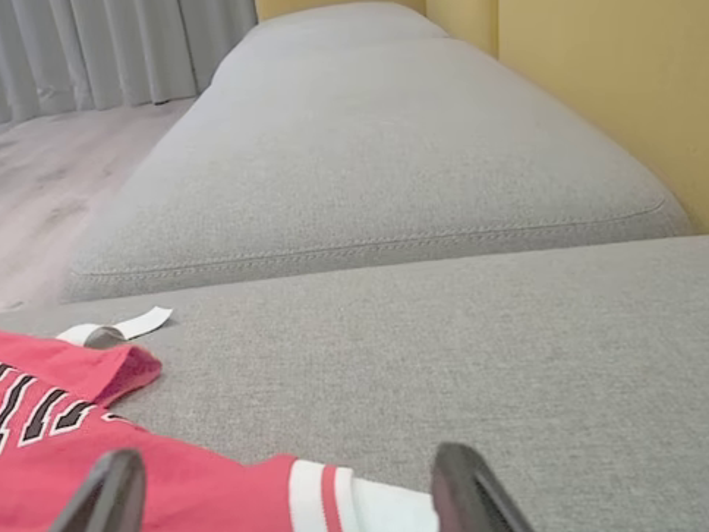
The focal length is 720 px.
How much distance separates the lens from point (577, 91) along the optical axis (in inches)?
40.55

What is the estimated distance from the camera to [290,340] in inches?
13.47

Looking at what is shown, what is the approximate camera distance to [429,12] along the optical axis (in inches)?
101.68

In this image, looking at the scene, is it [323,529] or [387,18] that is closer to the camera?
[323,529]

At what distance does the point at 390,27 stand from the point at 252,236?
1.318 m

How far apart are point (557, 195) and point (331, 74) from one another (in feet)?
2.161

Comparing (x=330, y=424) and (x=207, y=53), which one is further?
(x=207, y=53)

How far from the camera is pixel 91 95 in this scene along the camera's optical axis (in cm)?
374.3

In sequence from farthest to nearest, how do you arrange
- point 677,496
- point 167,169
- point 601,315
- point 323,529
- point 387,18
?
1. point 387,18
2. point 167,169
3. point 601,315
4. point 677,496
5. point 323,529

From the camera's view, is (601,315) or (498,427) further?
(601,315)

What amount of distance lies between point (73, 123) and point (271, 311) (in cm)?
344.7

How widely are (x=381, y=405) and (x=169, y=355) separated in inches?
4.46

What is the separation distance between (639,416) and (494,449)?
57mm

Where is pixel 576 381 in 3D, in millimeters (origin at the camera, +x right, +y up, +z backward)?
(87, -46, -290)

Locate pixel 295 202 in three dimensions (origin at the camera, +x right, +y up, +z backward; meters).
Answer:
(-0.053, 0.053, -0.651)

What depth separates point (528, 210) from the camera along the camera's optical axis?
61.6 cm

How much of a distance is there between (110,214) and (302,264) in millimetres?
226

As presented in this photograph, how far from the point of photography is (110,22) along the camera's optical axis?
142.74 inches

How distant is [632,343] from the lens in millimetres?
319

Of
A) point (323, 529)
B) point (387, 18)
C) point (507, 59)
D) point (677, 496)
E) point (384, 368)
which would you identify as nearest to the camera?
point (323, 529)

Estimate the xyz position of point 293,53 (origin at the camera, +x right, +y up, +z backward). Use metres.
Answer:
(-0.129, 0.424, -1.573)

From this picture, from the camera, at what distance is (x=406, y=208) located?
0.627 meters

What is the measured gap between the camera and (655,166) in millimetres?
767
